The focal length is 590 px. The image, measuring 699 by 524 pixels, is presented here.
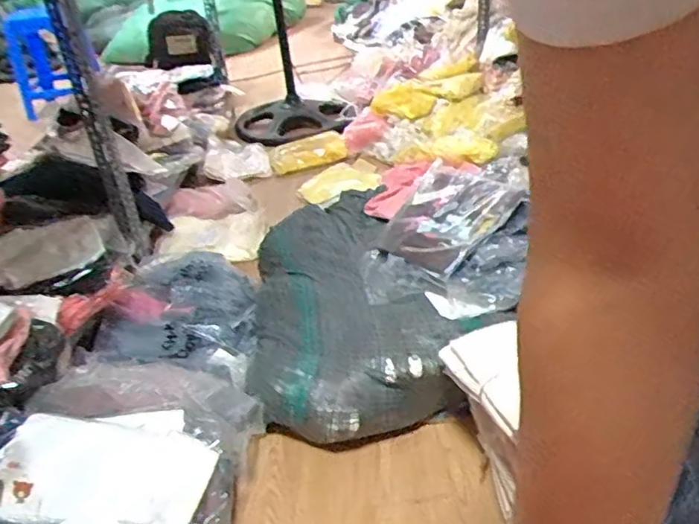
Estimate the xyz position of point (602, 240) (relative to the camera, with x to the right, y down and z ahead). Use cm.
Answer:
(11.4, -1.0, 26.6)

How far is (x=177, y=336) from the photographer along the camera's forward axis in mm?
1162

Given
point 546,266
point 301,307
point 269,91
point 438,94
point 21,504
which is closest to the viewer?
point 546,266

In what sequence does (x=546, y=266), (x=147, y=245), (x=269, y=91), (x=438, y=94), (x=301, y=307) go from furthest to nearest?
1. (x=269, y=91)
2. (x=438, y=94)
3. (x=147, y=245)
4. (x=301, y=307)
5. (x=546, y=266)

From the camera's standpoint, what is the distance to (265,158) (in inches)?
77.38

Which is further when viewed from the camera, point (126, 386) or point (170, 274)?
point (170, 274)

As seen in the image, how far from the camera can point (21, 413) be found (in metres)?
0.82

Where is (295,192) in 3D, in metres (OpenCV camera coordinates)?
(-0.164, -0.213, 1.807)

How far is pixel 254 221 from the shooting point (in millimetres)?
1615

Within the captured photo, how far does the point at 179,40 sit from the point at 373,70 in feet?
2.60

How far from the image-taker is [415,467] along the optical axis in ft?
3.15

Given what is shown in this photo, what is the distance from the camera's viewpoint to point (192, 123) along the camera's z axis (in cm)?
195.8

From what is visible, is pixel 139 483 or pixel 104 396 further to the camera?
pixel 104 396

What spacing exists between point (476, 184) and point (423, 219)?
0.404 feet

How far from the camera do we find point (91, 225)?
1.29 metres

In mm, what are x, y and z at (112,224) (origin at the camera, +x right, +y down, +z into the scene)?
(-543, -86, 1358)

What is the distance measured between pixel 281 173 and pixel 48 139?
680 millimetres

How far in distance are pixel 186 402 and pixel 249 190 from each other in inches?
41.92

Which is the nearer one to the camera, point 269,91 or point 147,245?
point 147,245

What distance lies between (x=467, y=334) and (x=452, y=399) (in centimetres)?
16.5

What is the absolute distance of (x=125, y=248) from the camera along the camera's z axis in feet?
4.42

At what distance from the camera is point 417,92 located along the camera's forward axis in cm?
202.4

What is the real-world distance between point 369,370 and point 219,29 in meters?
1.93
